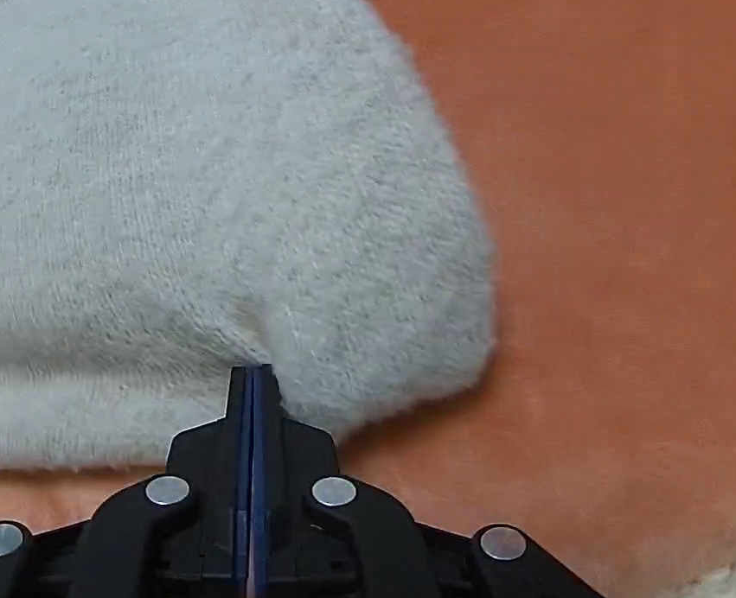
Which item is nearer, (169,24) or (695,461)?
(695,461)

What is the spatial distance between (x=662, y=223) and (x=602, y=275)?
1.00 inches

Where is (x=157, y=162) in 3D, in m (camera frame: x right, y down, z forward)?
(-0.054, -0.035, 0.129)

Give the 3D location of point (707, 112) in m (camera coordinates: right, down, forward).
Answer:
(0.112, -0.054, 0.139)

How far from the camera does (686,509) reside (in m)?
0.102

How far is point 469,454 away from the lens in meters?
0.112

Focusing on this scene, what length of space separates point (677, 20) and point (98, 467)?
0.239m

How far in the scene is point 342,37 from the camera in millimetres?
136

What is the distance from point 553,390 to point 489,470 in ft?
0.074

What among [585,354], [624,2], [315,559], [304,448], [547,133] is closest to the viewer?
[315,559]

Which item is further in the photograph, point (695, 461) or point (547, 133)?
point (547, 133)

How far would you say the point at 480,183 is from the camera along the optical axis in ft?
0.448

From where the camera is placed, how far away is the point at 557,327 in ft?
0.394

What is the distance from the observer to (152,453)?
0.384ft

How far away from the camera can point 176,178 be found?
0.126 metres

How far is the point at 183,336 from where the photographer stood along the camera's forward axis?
11.6cm

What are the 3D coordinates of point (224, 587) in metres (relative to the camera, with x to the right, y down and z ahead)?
(-0.018, 0.041, 0.065)

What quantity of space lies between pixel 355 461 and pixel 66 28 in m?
0.180

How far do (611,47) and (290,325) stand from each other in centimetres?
13.9

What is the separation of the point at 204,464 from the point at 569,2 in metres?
0.184

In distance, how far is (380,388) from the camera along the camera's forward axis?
4.34 inches

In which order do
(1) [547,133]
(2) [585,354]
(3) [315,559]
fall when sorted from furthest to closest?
(1) [547,133]
(2) [585,354]
(3) [315,559]
